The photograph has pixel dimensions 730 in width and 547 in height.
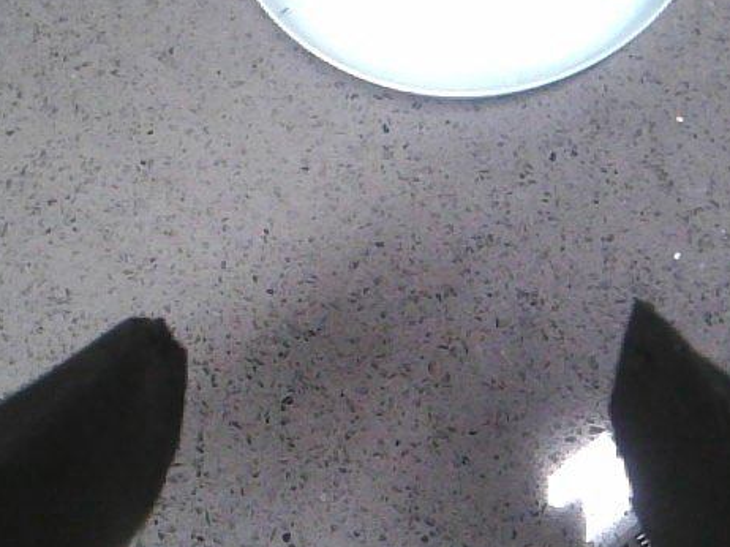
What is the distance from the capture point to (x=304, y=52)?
0.294m

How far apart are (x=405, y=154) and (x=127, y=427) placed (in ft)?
0.648

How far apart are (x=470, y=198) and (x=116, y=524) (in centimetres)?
19.8

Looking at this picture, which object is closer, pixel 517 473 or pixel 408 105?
pixel 517 473

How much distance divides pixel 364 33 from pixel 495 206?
83 millimetres

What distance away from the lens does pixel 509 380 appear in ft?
0.854

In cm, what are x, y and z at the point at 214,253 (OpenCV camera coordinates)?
(-5.4, -0.7, 28.0)

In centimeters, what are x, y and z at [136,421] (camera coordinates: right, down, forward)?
(-2.8, 1.8, 10.0)

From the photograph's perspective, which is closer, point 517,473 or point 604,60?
point 517,473

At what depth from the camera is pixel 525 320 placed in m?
0.264

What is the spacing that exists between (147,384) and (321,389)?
166 millimetres

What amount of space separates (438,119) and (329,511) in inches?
5.51

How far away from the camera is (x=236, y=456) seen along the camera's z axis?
10.42 inches

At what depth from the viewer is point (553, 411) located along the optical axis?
0.843 ft

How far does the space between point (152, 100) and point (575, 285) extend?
0.171 meters

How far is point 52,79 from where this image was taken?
0.301m

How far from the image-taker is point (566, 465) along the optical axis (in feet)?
0.830

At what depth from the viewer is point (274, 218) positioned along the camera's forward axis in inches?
11.04

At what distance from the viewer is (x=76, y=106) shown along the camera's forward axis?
29.8 centimetres

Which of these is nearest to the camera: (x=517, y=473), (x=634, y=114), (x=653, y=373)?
(x=653, y=373)

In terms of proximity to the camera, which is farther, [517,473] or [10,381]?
[10,381]

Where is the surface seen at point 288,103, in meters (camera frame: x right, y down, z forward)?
(-0.029, -0.064, 0.290)

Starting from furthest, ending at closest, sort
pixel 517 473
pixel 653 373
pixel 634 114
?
1. pixel 634 114
2. pixel 517 473
3. pixel 653 373
